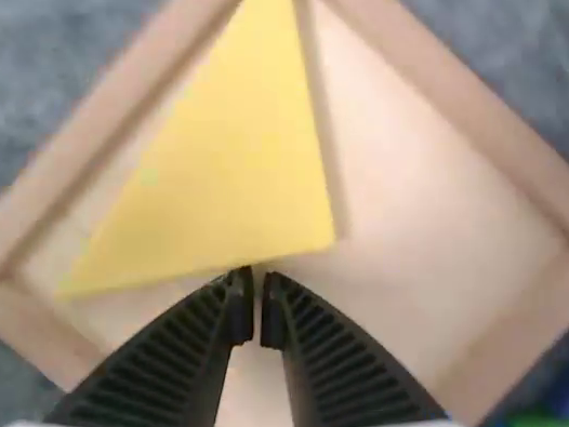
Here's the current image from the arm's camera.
The range from the camera to the point at x=499, y=38 is 13 cm.
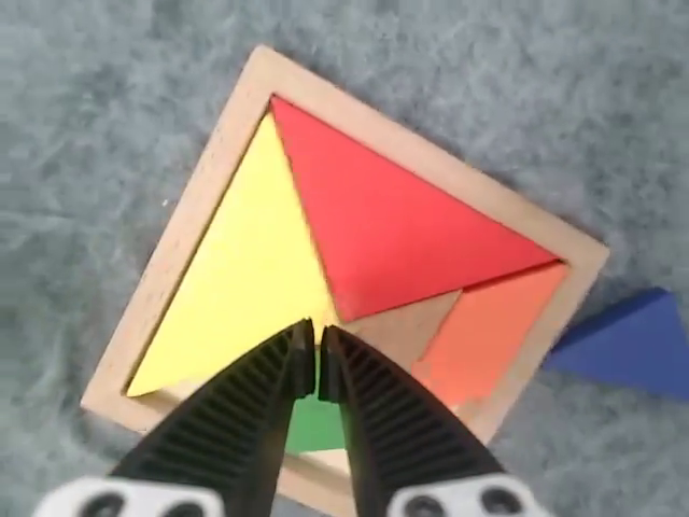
The range from the camera to the point at x=614, y=150 is 16 cm.
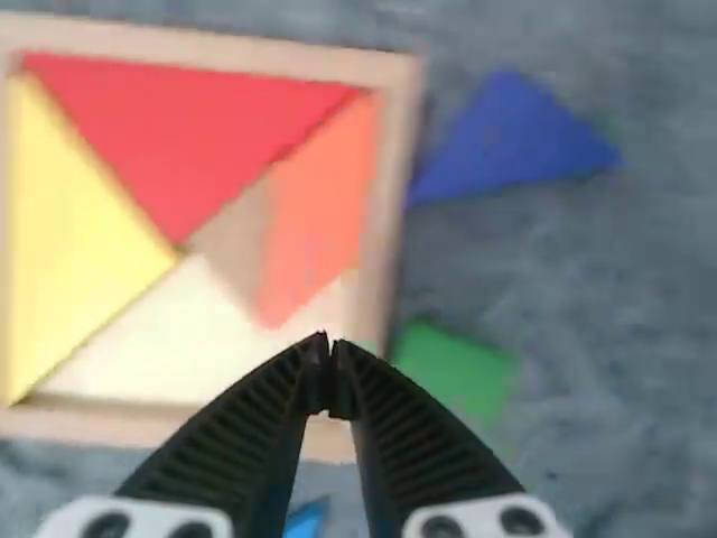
The range from the camera to the point at x=704, y=464 is 17 cm.
